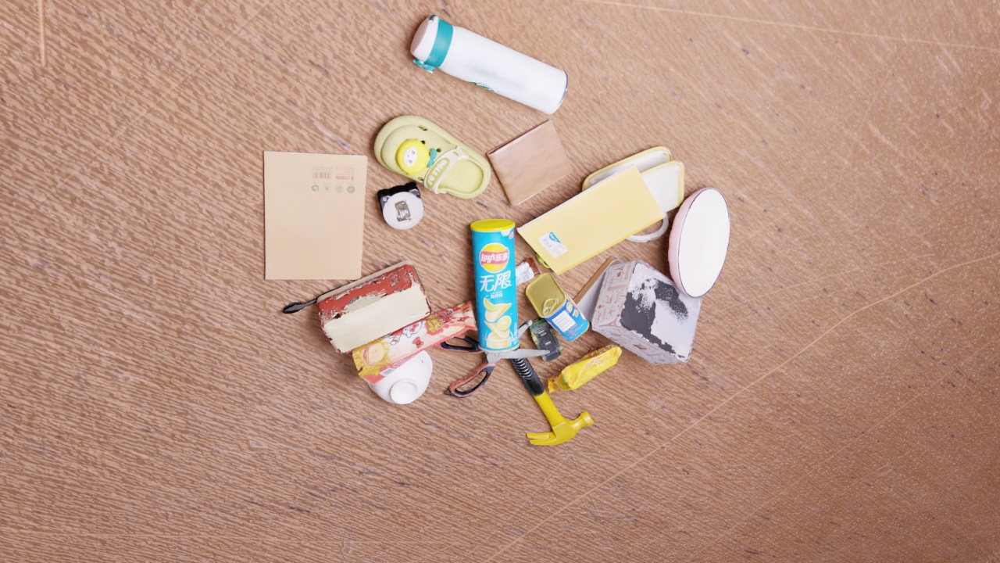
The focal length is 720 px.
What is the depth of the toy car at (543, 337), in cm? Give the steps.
Edge pixels: (536, 319), (554, 359)
Physical size parallel to the image plane ≈ 8.0 cm
Apparent size = √((554 - 536)² + (359 - 319)²) = 44 px
Depth = focal length · physical size / apparent size = 720 · 8.0 / 44 = 130.9 cm
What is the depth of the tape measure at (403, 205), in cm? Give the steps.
Edge pixels: (396, 185), (408, 229)
Physical size parallel to the image plane ≈ 6.9 cm
Apparent size = √((408 - 396)² + (229 - 185)²) = 46 px
Depth = focal length · physical size / apparent size = 720 · 6.9 / 46 = 108.0 cm
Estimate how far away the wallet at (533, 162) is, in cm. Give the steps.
Edge pixels: (499, 181), (563, 146)
Physical size parallel to the image plane ≈ 11.5 cm
Apparent size = √((563 - 499)² + (181 - 146)²) = 73 px
Depth = focal length · physical size / apparent size = 720 · 11.5 / 73 = 113.4 cm
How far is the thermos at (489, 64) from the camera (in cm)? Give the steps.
Edge pixels: (413, 36), (562, 101)
Physical size parallel to the image plane ≈ 23.0 cm
Apparent size = √((562 - 413)² + (101 - 36)²) = 163 px
Depth = focal length · physical size / apparent size = 720 · 23.0 / 163 = 101.6 cm
